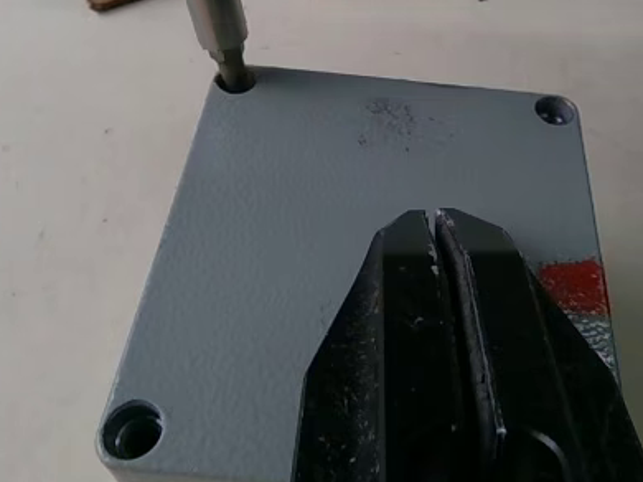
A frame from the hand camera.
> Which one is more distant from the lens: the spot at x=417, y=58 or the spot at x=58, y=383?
the spot at x=417, y=58
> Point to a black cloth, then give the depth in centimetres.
black cloth not visible
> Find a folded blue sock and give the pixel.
can't see any folded blue sock
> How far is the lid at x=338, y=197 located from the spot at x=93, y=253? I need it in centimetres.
8.4 cm
